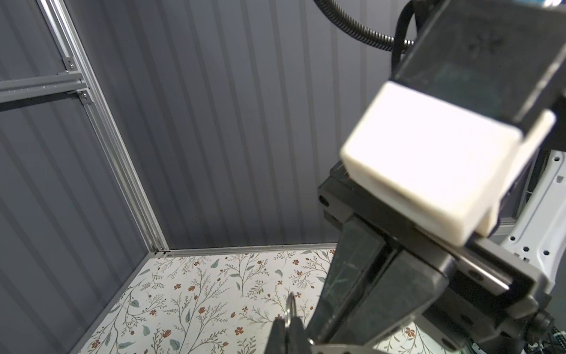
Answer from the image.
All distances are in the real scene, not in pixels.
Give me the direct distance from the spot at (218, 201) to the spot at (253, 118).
The straight-line distance between the spot at (218, 201) and the spot at (253, 118) is 24.6 centimeters.

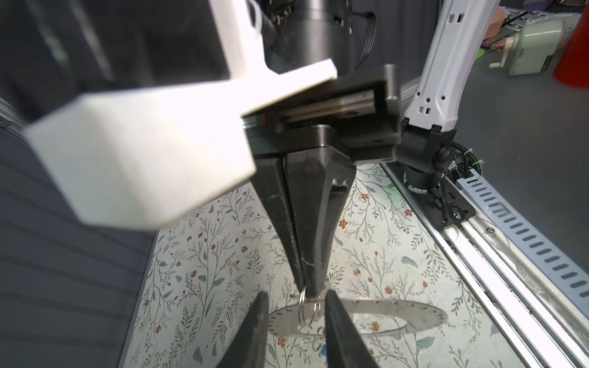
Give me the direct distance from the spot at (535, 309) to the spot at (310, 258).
The straight-line distance between the spot at (535, 309) and the spot at (310, 258) is 37.5 centimeters.

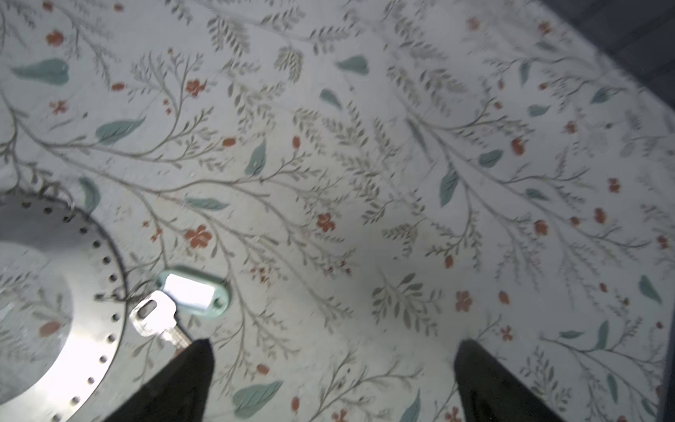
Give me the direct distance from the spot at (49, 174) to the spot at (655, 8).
The straight-line distance between the spot at (49, 174) and the spot at (655, 8) is 57.3 centimeters.

